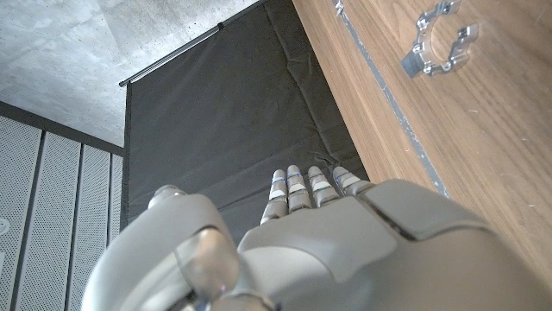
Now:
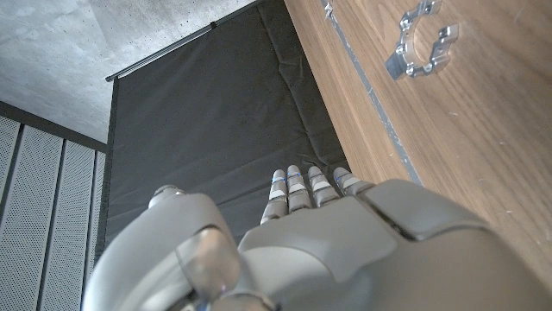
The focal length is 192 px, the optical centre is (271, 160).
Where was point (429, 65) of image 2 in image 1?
[448, 63]
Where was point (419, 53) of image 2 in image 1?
[437, 52]
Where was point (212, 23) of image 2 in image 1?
[219, 24]
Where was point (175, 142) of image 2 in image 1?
[188, 143]
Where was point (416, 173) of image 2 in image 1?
[433, 168]
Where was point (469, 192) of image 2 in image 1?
[490, 187]
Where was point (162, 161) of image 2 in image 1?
[177, 162]
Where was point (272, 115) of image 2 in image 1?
[283, 113]
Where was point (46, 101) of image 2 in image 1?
[64, 108]
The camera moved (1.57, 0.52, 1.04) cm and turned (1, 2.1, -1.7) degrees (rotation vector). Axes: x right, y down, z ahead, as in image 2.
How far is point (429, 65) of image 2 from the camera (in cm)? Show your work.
In image 1: (448, 63)
Lens distortion: small, but non-square pixels can throw off triangulation
Estimated depth ~ 17.3 cm
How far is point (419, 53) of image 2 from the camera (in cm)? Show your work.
In image 1: (437, 52)
Lens distortion: small, but non-square pixels can throw off triangulation
Estimated depth ~ 19.0 cm
